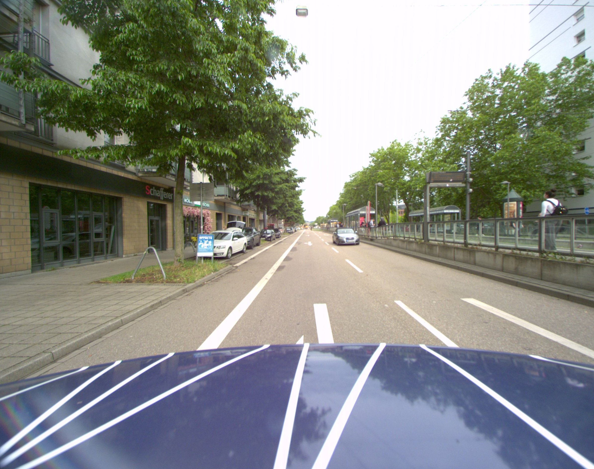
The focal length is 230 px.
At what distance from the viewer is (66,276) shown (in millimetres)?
8008

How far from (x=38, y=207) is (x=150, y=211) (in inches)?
290

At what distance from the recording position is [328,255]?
1279cm

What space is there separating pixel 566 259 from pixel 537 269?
4.34ft

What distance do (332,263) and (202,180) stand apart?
1498 centimetres

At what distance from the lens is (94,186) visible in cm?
972

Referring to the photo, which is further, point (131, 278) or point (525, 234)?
point (131, 278)

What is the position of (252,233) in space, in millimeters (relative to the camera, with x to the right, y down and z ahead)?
(-3421, -58, 17851)

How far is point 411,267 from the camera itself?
843cm

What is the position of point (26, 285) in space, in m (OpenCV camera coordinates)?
(-7.67, 1.43, 6.82)

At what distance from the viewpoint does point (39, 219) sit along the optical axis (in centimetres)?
828

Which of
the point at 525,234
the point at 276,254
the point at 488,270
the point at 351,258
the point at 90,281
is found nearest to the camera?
the point at 525,234

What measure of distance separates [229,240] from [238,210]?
16.5 meters

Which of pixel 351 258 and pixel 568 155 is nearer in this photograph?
pixel 351 258

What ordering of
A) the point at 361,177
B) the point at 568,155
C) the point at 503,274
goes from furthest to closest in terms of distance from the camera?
the point at 361,177 > the point at 568,155 > the point at 503,274

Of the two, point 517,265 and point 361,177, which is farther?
point 361,177

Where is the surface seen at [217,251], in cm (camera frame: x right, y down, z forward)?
(-390, 83, 1139)

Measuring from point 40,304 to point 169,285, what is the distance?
2.40 metres

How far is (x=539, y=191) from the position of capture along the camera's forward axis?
1011 inches

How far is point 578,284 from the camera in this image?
413 centimetres

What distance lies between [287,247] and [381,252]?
8184 millimetres

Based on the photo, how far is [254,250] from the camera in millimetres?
17155

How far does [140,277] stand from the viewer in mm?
7515
